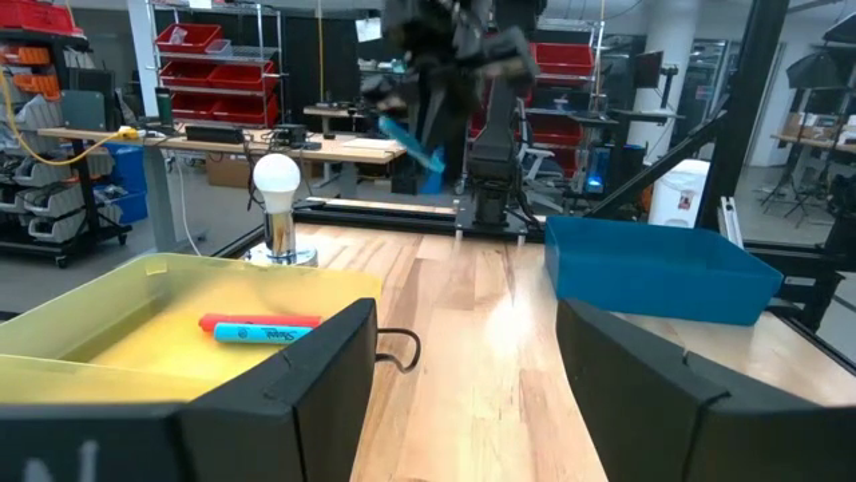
- How far should the hand move laterally to line up with the yellow tray near (121, 322), in meters? No need to be exact. Return JSON. Use signs: + is left.
- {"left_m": 0.32}
- What is the depth value of the yellow tray near (121, 322), in meters? No need to be exact. Return JSON.
- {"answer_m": 0.42}
- The yellow tray near (121, 322) - up or down from the gripper axis in the wrist image? Return JSON.
- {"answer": "down"}
